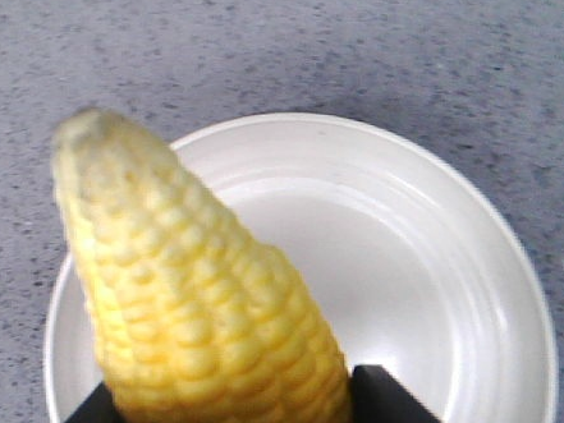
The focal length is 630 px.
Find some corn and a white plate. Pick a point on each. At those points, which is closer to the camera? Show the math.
Corn: at (219, 355), depth ≈ 9.6 cm
White plate: at (423, 283), depth ≈ 26.2 cm
Compare the depths: 9.6 < 26.2
Answer: corn
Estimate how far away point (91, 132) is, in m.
0.091
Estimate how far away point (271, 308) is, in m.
0.099
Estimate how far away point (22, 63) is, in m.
0.292
